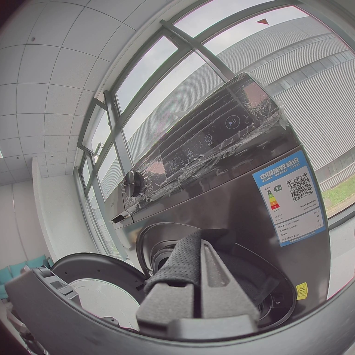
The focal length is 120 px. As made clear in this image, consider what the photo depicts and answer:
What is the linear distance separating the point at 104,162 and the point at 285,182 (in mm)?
2568

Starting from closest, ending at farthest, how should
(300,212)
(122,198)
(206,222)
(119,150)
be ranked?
(300,212)
(206,222)
(122,198)
(119,150)

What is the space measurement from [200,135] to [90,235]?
3.964m

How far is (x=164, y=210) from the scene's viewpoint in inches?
8.87

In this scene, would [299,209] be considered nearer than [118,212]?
Yes

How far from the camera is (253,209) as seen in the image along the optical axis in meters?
0.129

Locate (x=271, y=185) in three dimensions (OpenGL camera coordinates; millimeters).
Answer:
(107, -10, -113)

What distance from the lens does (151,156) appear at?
23.0 centimetres

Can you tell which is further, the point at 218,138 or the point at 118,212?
the point at 118,212

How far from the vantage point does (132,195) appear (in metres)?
0.254

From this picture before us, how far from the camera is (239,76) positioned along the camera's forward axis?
11.5 centimetres

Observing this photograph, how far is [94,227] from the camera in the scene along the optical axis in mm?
2922

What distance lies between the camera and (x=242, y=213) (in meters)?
0.138

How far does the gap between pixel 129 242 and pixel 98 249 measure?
3574 mm

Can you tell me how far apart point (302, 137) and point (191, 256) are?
0.960 meters

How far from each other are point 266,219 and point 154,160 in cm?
20.5

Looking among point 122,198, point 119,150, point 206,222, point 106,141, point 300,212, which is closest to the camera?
point 300,212

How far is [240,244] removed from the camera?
0.146 meters

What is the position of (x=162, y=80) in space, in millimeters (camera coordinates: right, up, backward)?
(-199, 1078, -1120)

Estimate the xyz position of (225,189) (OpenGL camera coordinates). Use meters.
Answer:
(0.062, -0.016, -0.149)

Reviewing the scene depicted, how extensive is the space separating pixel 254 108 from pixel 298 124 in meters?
0.849

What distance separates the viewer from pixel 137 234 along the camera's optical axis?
32.1 cm

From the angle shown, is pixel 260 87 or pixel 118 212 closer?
pixel 260 87
